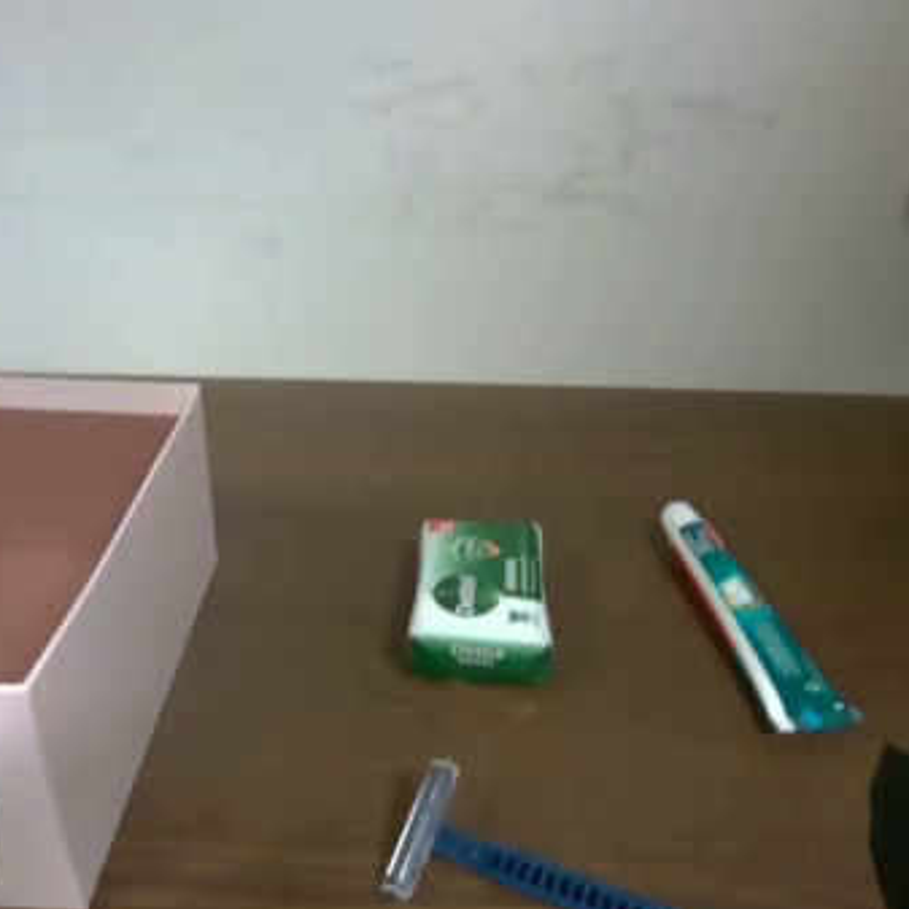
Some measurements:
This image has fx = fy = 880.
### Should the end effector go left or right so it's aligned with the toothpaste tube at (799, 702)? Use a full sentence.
Relative to the gripper, the toothpaste tube at (799, 702) is on the right.

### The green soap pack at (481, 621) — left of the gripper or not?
Nope

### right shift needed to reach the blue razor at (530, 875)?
Yep

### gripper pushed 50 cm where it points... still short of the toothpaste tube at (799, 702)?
Nope

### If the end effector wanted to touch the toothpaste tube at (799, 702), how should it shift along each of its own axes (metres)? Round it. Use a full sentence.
The fingertips will meet the toothpaste tube at (799, 702) after a gripper-frame move of 0.15 m right, 0.15 m down and 0.20 m forward.

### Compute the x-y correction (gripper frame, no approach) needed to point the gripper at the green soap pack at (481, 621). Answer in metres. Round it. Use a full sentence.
Aligning the claw with the green soap pack at (481, 621) in the gripper frame takes 0.03 m right and 0.12 m down.

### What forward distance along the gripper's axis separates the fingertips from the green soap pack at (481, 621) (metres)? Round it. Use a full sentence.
Along the gripper's pointing direction, the green soap pack at (481, 621) lies ahead of the fingertips by 0.22 m.

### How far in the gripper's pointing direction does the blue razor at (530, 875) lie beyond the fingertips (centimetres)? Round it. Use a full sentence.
Looking down the gripper's axis, the fingertips are behind the blue razor at (530, 875) by 13 cm.

